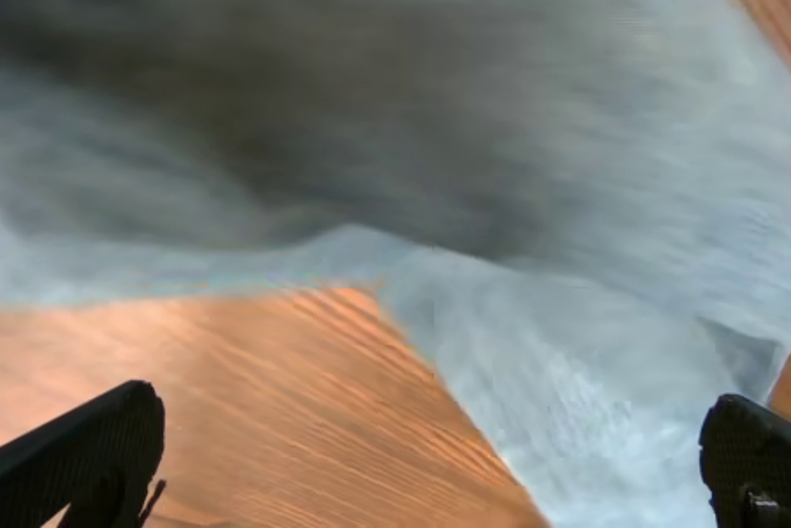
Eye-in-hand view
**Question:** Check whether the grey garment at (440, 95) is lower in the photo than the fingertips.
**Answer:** No.

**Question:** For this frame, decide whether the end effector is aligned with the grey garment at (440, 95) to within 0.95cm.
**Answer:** No.

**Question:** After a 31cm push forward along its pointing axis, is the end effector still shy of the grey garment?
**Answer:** No.

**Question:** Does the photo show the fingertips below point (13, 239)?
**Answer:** Yes.

